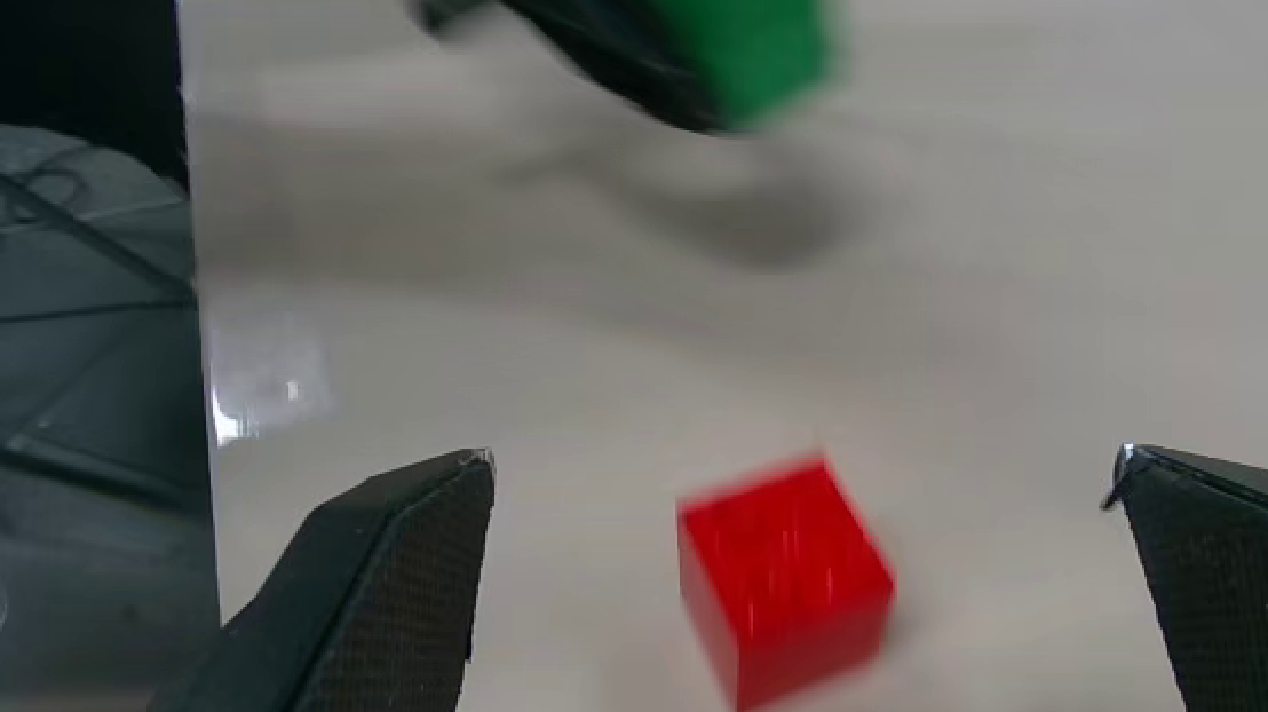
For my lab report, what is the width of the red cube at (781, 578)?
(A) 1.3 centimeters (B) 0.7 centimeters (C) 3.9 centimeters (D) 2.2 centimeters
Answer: (C)
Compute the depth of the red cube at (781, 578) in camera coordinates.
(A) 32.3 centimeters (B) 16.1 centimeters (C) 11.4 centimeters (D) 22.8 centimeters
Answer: (B)
